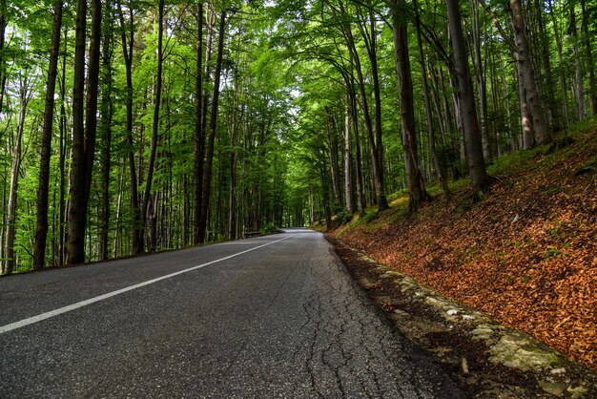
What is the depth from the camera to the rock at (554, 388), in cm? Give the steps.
Edges: (538, 384), (567, 387)
Real size parallel to the image plane ≈ 17.4 cm
Size in the image = √((567 − 538)² + (387 − 384)²) = 29 px
Focal length ≈ 300 px
Distance from the camera = focal length × real size / size in the image = 300 × 17.4 / 29 = 180.0 cm
